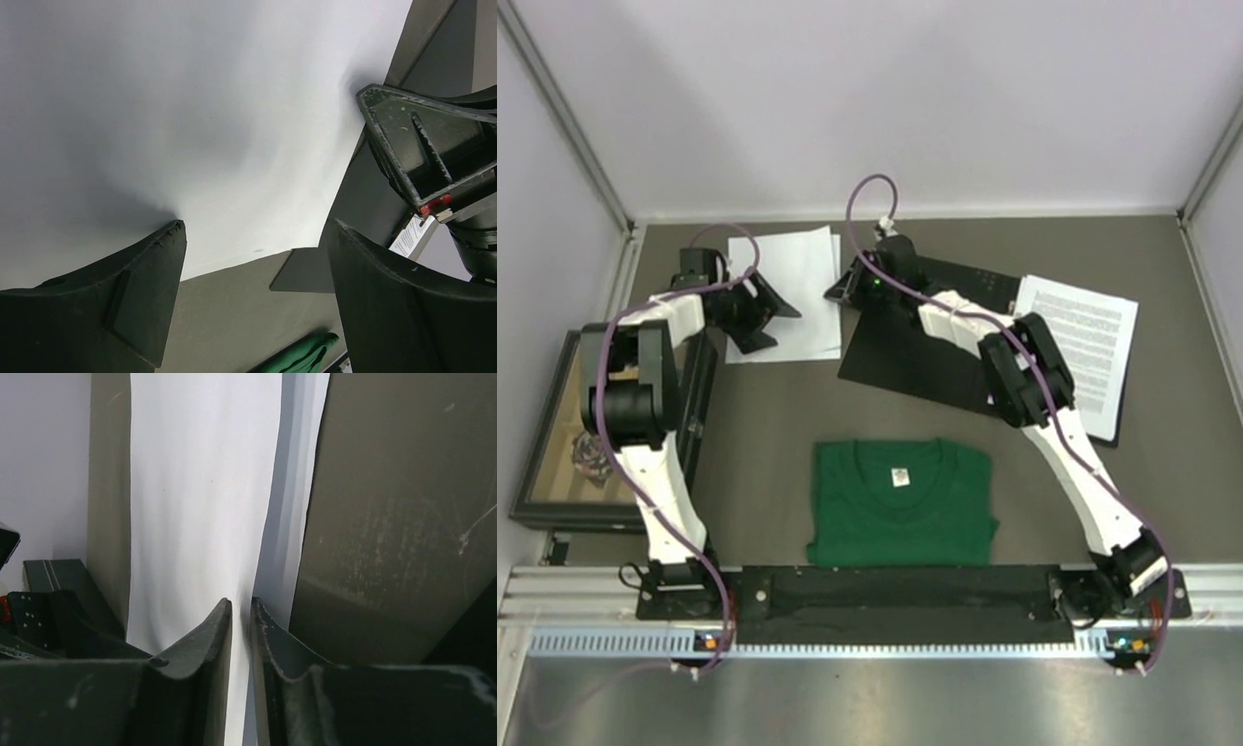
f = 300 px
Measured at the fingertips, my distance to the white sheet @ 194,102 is 6.4 cm.
